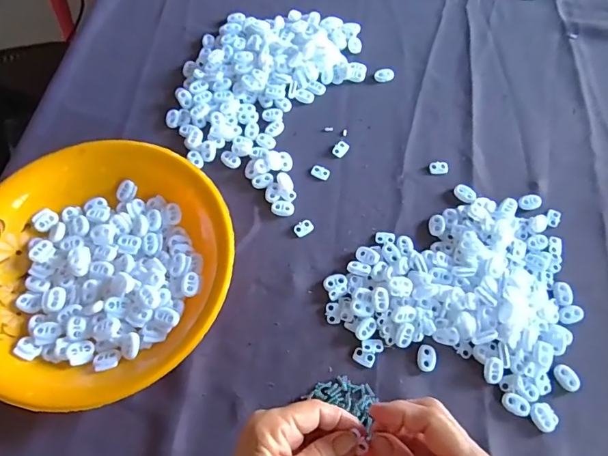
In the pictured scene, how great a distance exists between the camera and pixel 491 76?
1.735ft

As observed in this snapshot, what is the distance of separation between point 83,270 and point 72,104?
0.691ft

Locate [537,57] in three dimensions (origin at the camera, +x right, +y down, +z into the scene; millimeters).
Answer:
(289, -211, 546)

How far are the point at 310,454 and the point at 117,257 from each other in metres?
0.249

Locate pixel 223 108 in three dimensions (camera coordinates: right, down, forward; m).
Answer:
(-0.091, -0.134, 0.495)

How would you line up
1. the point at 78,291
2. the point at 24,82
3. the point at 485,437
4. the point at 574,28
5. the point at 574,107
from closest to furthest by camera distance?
the point at 485,437, the point at 78,291, the point at 574,107, the point at 574,28, the point at 24,82

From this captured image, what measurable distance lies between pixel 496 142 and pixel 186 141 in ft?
1.112

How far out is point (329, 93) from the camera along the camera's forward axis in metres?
0.514

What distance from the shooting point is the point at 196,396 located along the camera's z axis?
1.223 feet

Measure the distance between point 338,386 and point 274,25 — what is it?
1.399 feet

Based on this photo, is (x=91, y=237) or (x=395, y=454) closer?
(x=395, y=454)

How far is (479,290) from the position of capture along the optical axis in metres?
0.398

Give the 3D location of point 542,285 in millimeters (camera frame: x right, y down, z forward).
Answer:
(224, 54, 415)

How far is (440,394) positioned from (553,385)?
0.322 ft

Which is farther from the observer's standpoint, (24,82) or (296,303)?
(24,82)

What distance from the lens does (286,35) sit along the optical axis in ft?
1.761

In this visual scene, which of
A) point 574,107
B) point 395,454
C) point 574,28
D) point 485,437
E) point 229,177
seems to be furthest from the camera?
point 574,28

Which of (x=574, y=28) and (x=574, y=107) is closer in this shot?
(x=574, y=107)

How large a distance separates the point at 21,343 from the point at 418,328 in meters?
0.340

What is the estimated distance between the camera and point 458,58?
539 millimetres

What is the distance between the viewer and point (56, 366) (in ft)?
1.220

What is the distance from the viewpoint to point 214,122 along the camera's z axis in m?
0.488

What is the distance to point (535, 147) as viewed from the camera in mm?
486
